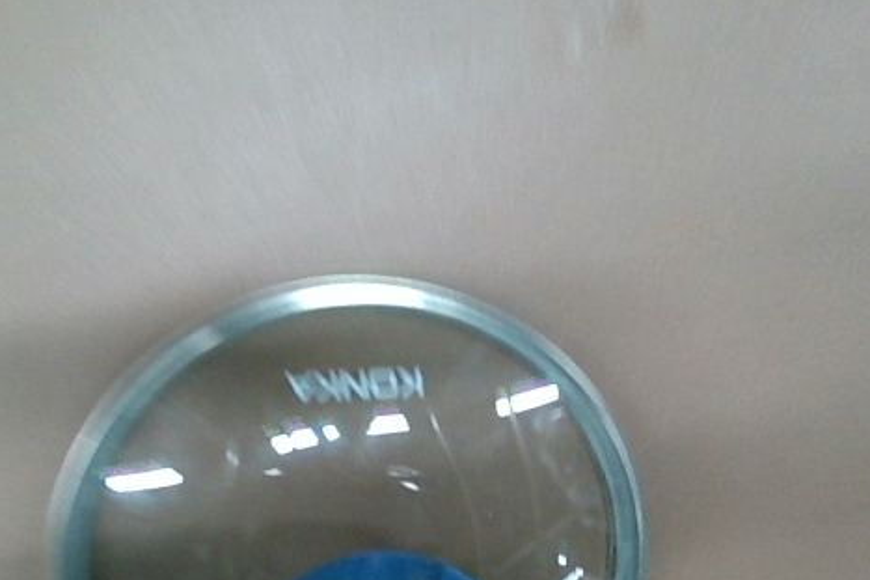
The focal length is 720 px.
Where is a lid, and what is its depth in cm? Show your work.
Pixel: (338, 418)
Endpoints: (56, 537), (641, 537)
Apparent size = 641 - 56 = 585 px
Actual size ≈ 17.4 cm
Depth = focal length · actual size / apparent size = 720 · 17.4 / 585 = 21.4 cm
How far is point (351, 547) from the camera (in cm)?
21.4
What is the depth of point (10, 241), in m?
0.192
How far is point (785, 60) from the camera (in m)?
0.201
